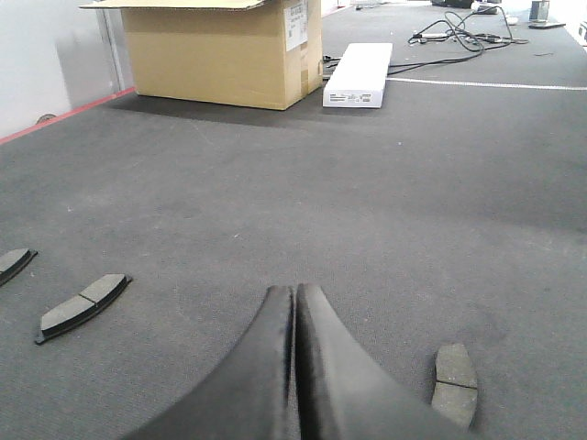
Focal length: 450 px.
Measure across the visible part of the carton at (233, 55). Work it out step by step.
Real span ≈ 49.3 cm
Edges: (129, 55), (321, 55)
Apparent span = 321 − 129 = 192 px
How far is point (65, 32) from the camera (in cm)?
113.6
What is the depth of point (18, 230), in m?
0.645
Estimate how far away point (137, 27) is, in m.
1.121
